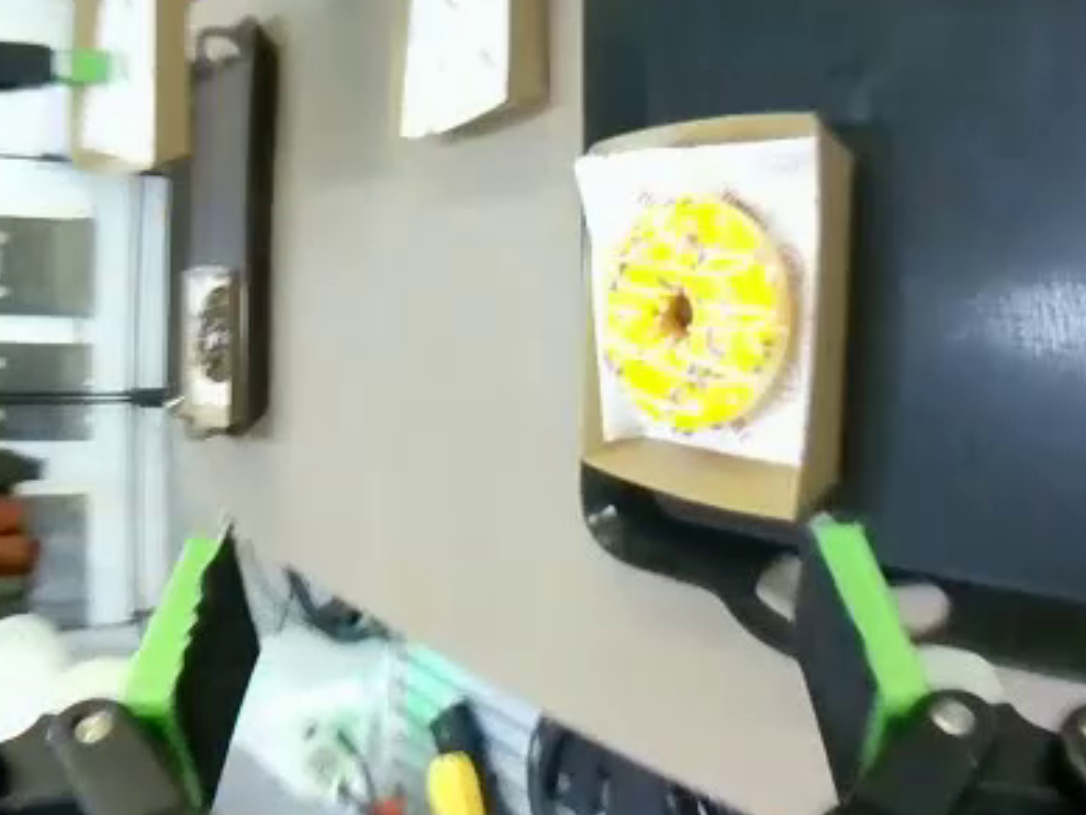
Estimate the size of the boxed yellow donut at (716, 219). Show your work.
Real size ≈ 14.9 cm
Edge pixels: (714, 121), (714, 506)
Apparent size = 506 - 121 = 385 px
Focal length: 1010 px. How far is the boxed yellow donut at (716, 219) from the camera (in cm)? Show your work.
Distance from the camera = focal length * real size / apparent size = 1010 * 14.9 / 385 = 39.1 cm
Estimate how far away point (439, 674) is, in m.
0.890
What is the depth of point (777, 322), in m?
0.360
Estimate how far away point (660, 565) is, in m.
0.416
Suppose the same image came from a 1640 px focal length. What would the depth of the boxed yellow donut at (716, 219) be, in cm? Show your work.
Distance from the camera = focal length * real size / apparent size = 1640 * 14.9 / 385 = 63.5 cm
